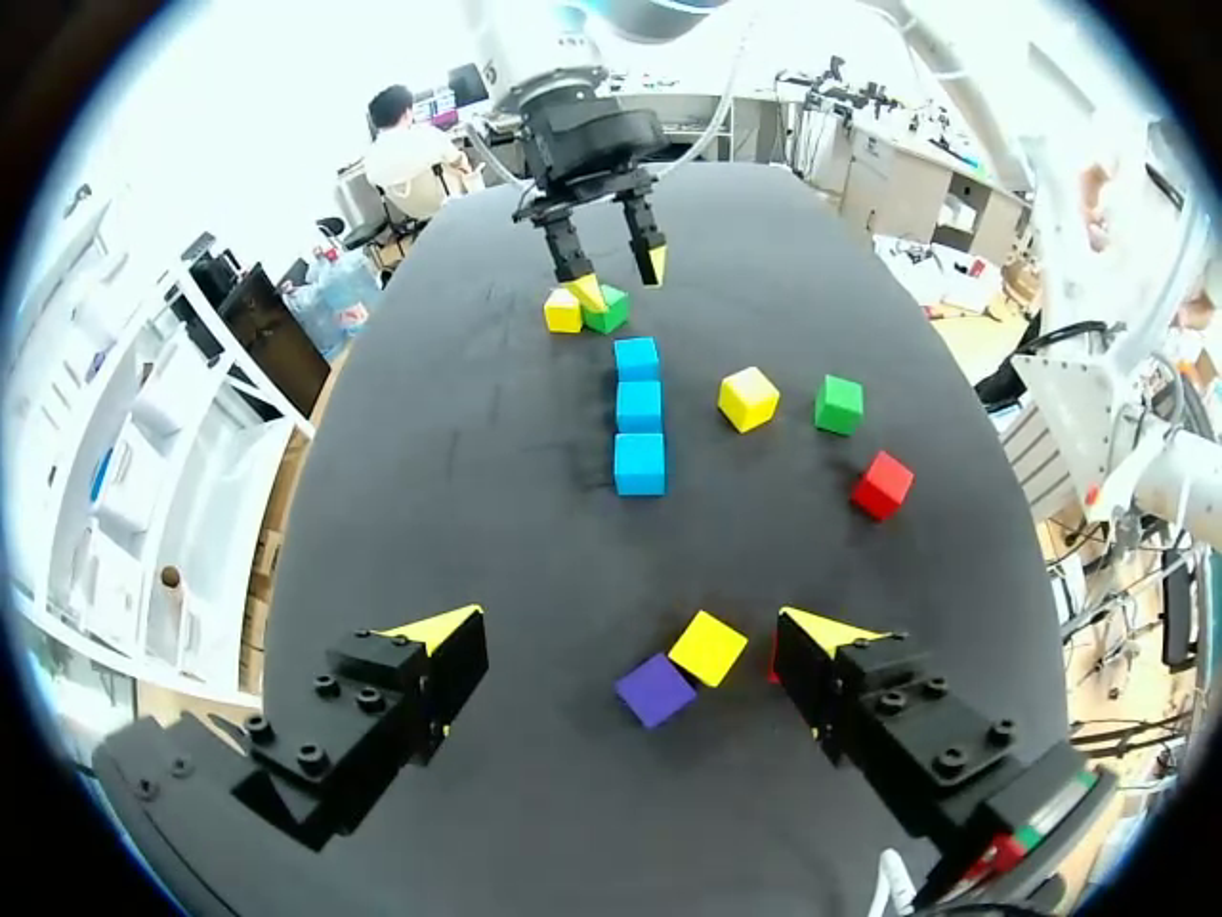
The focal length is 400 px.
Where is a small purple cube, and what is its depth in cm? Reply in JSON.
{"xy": [655, 688], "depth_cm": 17.8}
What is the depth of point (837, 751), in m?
0.06
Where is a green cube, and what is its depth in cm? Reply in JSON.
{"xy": [842, 396], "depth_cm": 26.1}
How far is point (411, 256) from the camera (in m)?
0.49
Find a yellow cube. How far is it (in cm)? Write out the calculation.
Position in the image: (749, 400)
Edge pixels: (730, 376), (766, 421)
Apparent span = √((766 - 730)² + (421 - 376)²) = 58 px
Physical span ≈ 4.1 cm
Distance from the camera = focal length × physical span / apparent span = 400 × 4.1 / 58 = 28.3 cm
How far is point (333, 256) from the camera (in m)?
1.34
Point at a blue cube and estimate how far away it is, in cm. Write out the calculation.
Position in the image: (638, 449)
Edge pixels: (639, 434), (639, 495)
Apparent span = 495 - 434 = 61 px
Physical span ≈ 3.9 cm
Distance from the camera = focal length × physical span / apparent span = 400 × 3.9 / 61 = 25.6 cm
